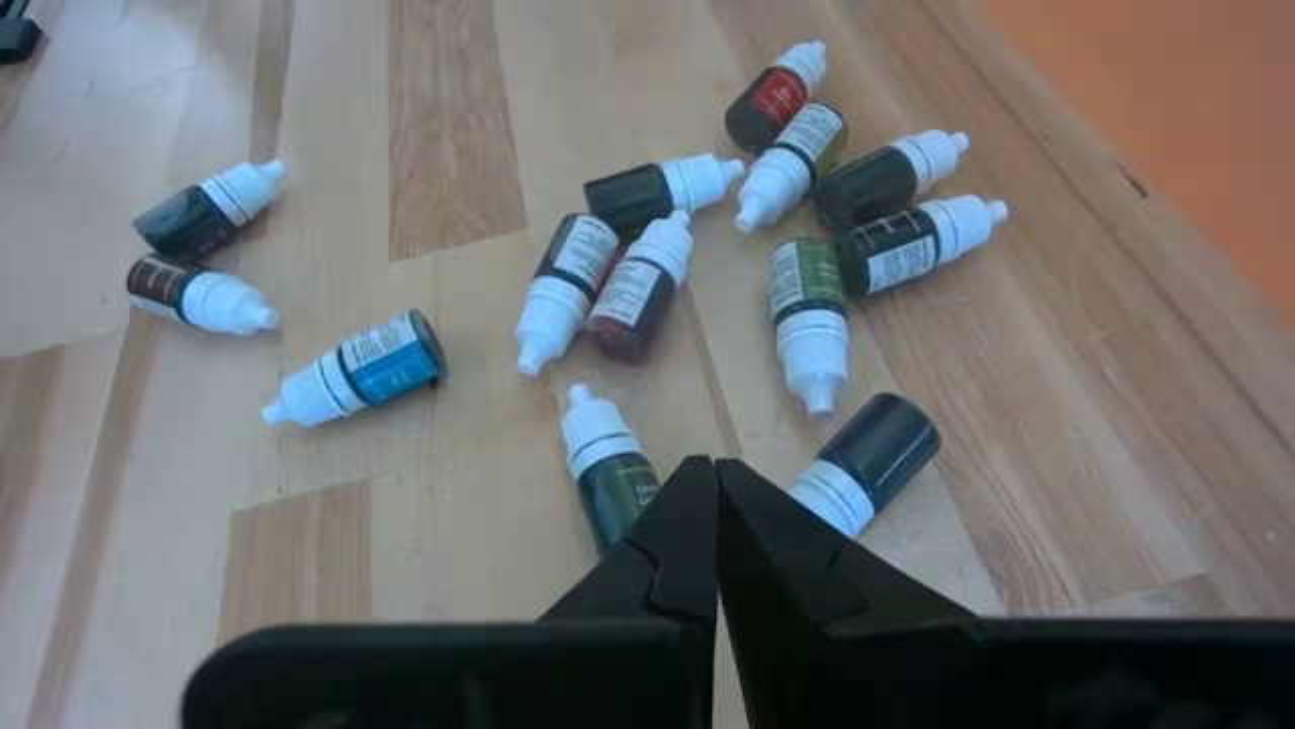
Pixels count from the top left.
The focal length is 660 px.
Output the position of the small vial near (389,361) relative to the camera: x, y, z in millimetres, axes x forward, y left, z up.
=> [172, 68, 2]
